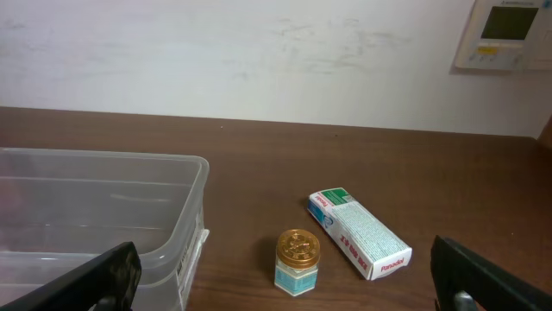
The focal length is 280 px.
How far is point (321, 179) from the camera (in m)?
0.44
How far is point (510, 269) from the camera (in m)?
0.30
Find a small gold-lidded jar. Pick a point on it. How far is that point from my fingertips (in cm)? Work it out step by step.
Where the fingertips would meet: pixel (272, 257), depth ≈ 9.5 cm
Small gold-lidded jar: pixel (297, 247), depth ≈ 25.0 cm
Forward = object depth − fingertip depth = 25.0 − 9.5 = 15.5 cm
Right of the fingertips ≈ 2.2 cm
Down from the fingertips ≈ 4.8 cm
Distance = √(forward² + right² + down²) = √(15.5² + 2.2² + 4.8²) = 16.4 cm
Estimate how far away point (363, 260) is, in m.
0.28
